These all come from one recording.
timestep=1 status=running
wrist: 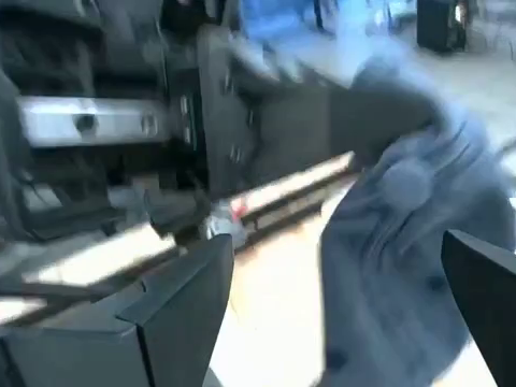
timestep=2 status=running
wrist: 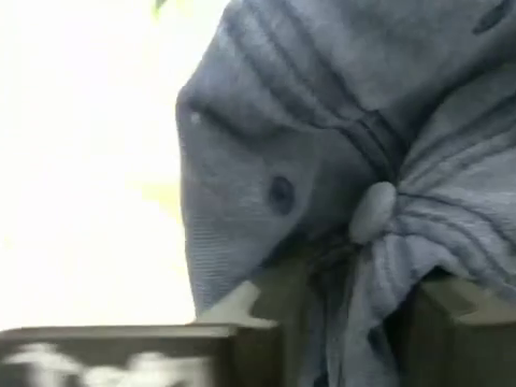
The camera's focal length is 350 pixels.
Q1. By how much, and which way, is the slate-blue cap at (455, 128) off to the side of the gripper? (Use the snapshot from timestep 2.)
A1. Right 2.7 centimetres

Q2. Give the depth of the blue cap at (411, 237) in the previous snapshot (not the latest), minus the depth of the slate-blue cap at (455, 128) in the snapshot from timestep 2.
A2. 4.8 centimetres

